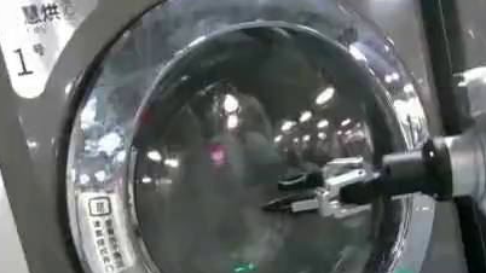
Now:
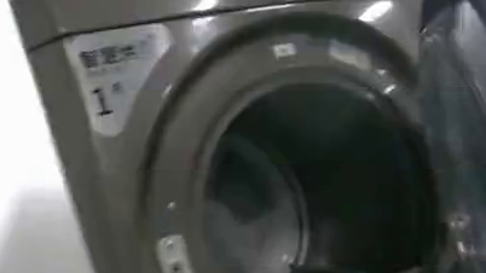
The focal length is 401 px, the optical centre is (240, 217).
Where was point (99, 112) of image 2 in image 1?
[20, 73]
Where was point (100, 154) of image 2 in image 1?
[21, 116]
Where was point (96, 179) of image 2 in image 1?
[16, 139]
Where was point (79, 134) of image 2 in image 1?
[1, 94]
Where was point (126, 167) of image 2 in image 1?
[46, 128]
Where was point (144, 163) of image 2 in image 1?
[64, 126]
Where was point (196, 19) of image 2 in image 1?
out of view
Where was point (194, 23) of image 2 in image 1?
out of view
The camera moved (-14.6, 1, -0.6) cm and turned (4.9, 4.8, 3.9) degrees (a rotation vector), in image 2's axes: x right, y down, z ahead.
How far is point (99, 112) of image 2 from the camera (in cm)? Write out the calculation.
Same point in image 1: (20, 73)
Lens distortion: small
Corrected for the turn = (20, 73) rotated by (-4.9, -4.8, -3.9) degrees = (-28, 121)
Disparity in x = -28 - 99 = -127 px
Pixels from centre = -28 - 240 = -268 px
Depth = (focal length · move right - pixels from centre · move ahead) / disparity = (401 · (-14.6) - (-268) · (-0.6)) / (-127) = (-5854.6 - 160.8) / (-127) = -6015.4 / (-127) = 47.4 cm
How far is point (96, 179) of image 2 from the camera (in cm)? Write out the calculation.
Same point in image 1: (16, 139)
Lens distortion: small
Corrected for the turn = (16, 139) rotated by (-4.9, -4.8, -3.9) degrees = (-31, 188)
Disparity in x = -31 - 96 = -127 px
Pixels from centre = -31 - 240 = -271 px
Depth = (focal length · move right - pixels from centre · move ahead) / disparity = (401 · (-14.6) - (-271) · (-0.6)) / (-127) = (-5854.6 - 162.6) / (-127) = -6017.2 / (-127) = 47.4 cm
